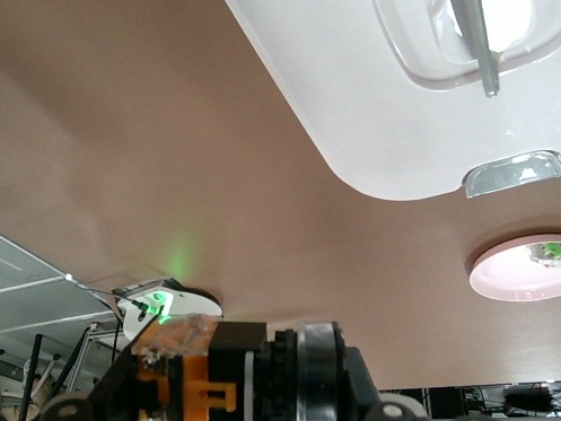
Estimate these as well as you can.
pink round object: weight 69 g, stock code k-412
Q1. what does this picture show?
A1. a black and orange gripper sits at the bottom edge in front of a brown surface, with a large white rounded object at the top right, a pink round object on the right and a green glow on the left.

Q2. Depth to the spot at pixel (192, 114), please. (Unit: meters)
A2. 0.494 m

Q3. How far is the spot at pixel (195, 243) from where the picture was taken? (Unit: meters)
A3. 0.710 m

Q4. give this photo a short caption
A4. black and orange gripper by a brown surface

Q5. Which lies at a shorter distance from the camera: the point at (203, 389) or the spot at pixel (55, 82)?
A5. the point at (203, 389)

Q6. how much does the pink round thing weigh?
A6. 69 g

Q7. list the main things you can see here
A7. brown surface, white rounded object, pink round object, black and orange gripper, green light

